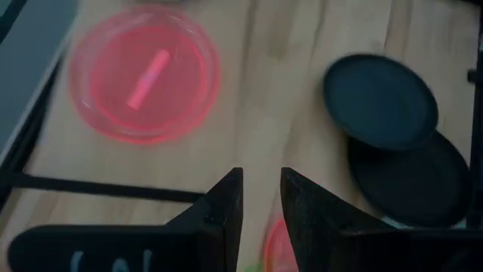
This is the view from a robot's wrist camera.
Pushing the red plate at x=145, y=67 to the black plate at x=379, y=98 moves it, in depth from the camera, farther
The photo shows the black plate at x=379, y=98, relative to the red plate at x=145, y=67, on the right.
